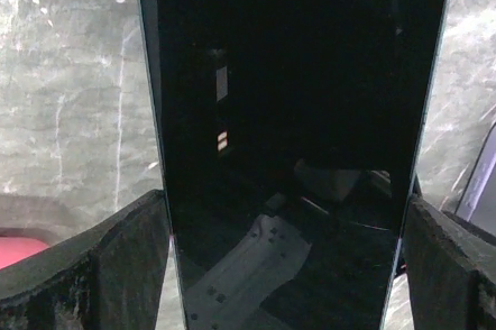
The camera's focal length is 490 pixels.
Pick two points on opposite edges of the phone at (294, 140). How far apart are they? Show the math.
True span ≈ 7.3 cm
Endpoints: (157, 133), (417, 147)
Apparent span = √((417 − 157)² + (147 − 133)²) = 260 px
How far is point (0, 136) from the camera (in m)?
0.181
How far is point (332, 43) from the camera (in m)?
0.122
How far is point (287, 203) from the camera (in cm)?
14.6
